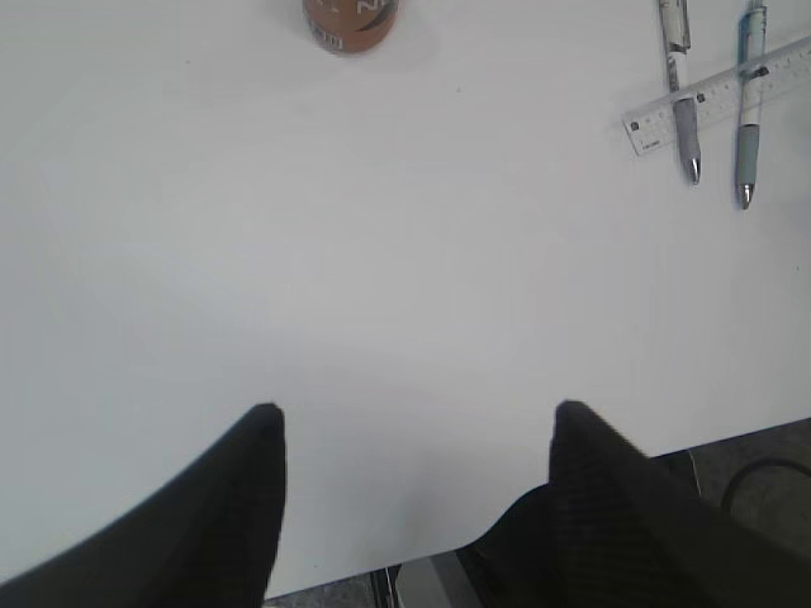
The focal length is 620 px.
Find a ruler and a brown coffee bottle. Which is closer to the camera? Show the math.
Ruler: pixel (783, 69), depth ≈ 42.5 cm
Brown coffee bottle: pixel (347, 25), depth ≈ 35.8 cm
Compare the depths: 35.8 < 42.5
Closer to the camera: brown coffee bottle
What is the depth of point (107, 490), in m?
0.363
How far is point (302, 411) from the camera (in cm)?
37.8
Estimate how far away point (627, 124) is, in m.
0.413
